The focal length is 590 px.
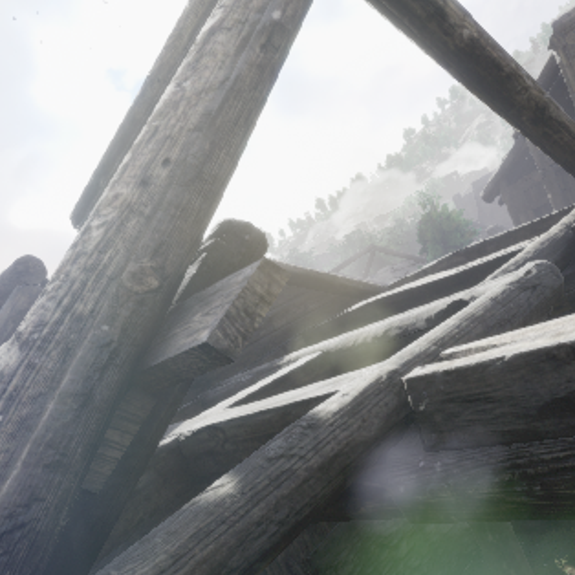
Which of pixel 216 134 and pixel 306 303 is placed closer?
pixel 216 134

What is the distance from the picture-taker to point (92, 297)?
228 cm

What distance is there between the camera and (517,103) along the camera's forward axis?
5.88 metres

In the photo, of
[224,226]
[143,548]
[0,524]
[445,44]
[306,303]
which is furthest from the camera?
[306,303]

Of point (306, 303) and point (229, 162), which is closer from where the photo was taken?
point (229, 162)

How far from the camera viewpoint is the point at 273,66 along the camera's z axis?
3.39 m

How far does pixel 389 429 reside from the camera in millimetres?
2879

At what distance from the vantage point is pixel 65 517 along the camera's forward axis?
2.01 metres

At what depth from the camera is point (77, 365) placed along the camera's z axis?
2.12 meters

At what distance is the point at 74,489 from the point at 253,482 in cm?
66

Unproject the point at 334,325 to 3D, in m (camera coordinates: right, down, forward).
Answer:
(0.71, 0.59, 8.57)

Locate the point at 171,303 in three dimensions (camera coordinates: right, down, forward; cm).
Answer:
(-47, 9, 261)

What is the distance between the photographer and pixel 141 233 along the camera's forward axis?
2480mm

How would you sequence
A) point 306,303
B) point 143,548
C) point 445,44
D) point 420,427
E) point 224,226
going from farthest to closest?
point 306,303 → point 445,44 → point 224,226 → point 420,427 → point 143,548

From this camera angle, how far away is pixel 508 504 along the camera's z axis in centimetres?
254

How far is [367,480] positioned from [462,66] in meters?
3.99

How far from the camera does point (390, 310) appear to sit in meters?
7.81

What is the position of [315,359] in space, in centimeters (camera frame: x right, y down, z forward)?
(30, 73, 572)

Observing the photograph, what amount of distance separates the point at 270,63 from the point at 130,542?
3214mm

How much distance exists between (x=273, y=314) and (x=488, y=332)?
571 centimetres

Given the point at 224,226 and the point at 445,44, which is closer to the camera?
the point at 224,226

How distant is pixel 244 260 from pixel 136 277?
788 millimetres

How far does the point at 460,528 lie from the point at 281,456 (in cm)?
987
